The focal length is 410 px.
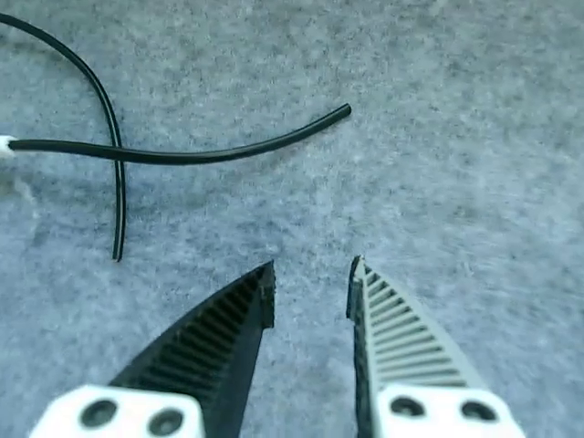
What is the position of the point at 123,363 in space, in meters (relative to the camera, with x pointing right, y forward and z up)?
(-0.062, 0.152, -0.053)

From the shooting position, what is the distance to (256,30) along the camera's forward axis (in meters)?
0.169

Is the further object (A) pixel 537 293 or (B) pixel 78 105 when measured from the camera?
(B) pixel 78 105

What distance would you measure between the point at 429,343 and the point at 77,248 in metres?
0.133

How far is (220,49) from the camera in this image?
6.64 inches

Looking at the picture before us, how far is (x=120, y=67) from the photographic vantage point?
0.557ft

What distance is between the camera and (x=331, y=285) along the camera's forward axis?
15.2cm

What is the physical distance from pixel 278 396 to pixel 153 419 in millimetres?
83

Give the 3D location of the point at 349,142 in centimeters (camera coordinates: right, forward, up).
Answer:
(2.2, 16.0, 3.0)

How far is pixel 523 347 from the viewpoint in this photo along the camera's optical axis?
146 mm

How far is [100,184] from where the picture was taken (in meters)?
0.163

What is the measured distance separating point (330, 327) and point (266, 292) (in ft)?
0.133

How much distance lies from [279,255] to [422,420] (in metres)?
0.091

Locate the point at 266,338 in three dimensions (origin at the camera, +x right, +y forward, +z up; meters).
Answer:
(-0.009, 0.150, -0.043)

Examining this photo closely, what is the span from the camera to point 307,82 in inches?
6.47

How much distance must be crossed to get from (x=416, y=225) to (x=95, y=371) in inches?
5.12

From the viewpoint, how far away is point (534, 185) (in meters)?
0.154

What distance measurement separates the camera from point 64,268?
0.519 feet

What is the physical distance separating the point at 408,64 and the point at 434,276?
0.274 ft
